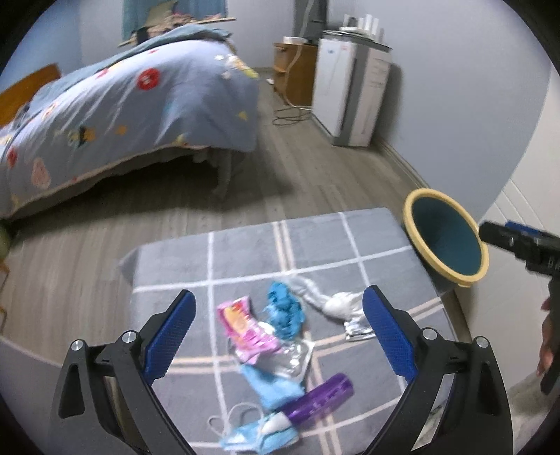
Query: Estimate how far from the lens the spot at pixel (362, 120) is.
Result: Around 37.2 in.
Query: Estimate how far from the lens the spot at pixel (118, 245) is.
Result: Around 23.4 in.
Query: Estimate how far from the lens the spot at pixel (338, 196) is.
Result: Around 31.3 in.
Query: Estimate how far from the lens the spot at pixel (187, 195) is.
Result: Around 29.8 in.
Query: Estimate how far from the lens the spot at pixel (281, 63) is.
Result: Around 50.6 in.
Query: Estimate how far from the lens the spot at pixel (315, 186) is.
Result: Around 32.4 in.
